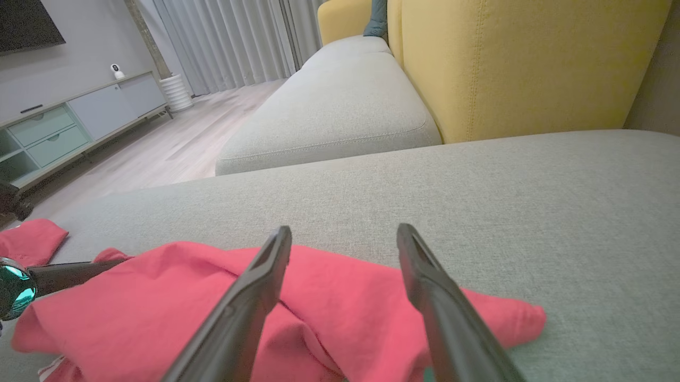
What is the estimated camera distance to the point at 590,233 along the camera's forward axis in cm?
20.8

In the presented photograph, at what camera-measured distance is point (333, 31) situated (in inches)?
94.34

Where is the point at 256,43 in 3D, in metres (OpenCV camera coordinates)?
(-1.067, -2.148, 3.273)

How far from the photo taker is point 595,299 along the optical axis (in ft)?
0.553

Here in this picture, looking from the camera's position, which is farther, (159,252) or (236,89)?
(236,89)

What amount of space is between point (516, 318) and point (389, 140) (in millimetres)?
470

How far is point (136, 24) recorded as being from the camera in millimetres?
2773

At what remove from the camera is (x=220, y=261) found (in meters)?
0.212

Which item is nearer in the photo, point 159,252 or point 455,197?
point 159,252

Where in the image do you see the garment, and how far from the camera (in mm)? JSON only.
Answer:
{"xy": [340, 302], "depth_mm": 172}

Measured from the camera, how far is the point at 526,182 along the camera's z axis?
0.274m

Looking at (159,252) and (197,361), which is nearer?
(197,361)

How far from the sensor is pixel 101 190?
5.170 ft

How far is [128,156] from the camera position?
6.665 feet

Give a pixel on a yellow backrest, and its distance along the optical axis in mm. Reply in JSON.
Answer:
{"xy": [504, 64], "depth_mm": 414}

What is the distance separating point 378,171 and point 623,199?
0.248 meters

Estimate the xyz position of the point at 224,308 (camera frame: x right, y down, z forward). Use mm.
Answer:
(-32, 26, 71)

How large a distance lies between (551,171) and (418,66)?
725 mm

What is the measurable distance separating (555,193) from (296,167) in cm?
33.9
